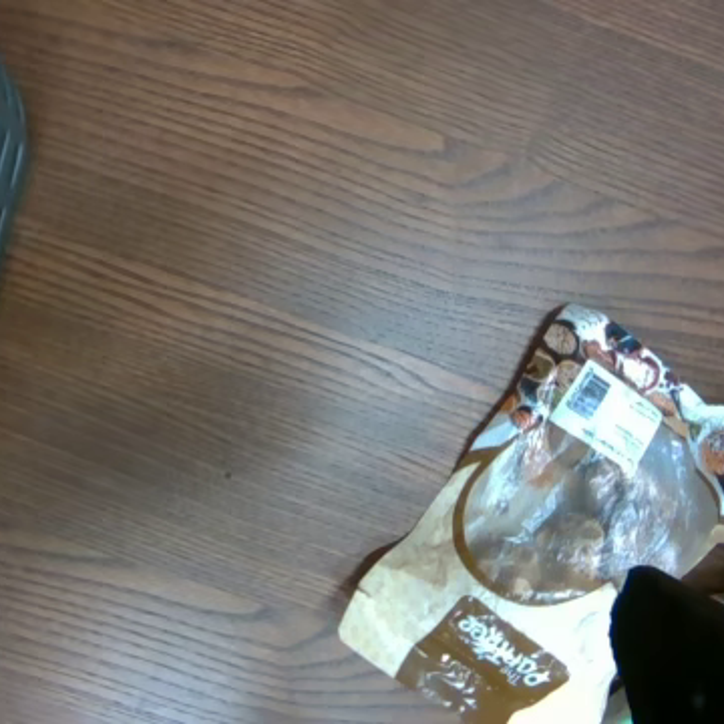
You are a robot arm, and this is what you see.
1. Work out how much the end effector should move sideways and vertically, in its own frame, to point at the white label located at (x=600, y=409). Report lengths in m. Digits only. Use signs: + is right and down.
[0.161, 0.102]
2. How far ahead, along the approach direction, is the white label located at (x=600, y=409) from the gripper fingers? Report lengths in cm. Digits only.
23.0
